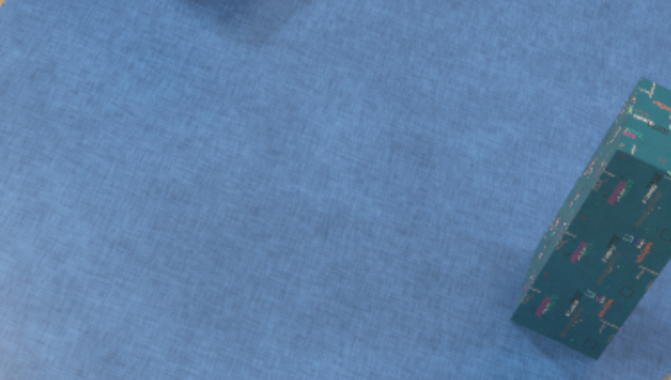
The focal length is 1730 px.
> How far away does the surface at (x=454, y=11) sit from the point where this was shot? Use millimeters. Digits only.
1426
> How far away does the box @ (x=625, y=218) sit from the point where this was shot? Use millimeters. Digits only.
1134
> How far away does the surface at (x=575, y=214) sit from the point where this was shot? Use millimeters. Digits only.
1150
